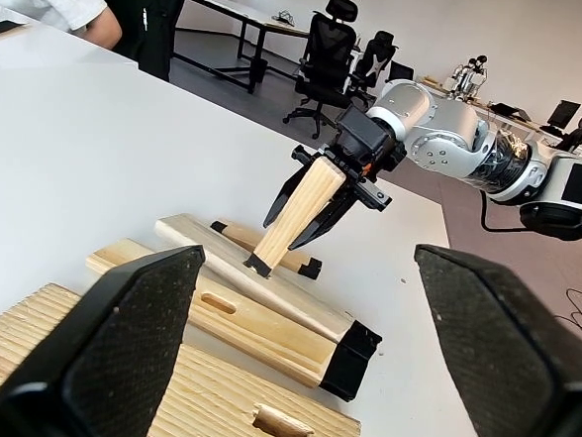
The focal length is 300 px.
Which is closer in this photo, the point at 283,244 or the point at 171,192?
the point at 283,244

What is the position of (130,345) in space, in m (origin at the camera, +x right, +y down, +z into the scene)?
(-0.033, 0.026, 0.061)

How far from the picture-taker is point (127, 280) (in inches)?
2.56

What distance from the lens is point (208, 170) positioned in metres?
0.438

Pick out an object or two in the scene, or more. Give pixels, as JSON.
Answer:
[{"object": "pale wall", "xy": [489, 15]}]

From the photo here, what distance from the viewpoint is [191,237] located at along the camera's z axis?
298mm

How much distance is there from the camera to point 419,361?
0.281 m

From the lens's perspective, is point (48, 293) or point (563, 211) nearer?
point (48, 293)

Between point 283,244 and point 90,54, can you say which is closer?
point 283,244

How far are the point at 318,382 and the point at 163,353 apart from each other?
0.598ft

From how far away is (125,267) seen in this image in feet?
0.232

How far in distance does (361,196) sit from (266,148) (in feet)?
1.118

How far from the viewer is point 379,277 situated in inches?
14.38

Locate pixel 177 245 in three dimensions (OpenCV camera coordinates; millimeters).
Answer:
(-112, 27, 301)

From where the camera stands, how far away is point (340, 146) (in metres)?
0.242

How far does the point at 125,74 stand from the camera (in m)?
0.633

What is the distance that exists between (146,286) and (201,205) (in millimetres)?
312

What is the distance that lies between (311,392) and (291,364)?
0.088ft
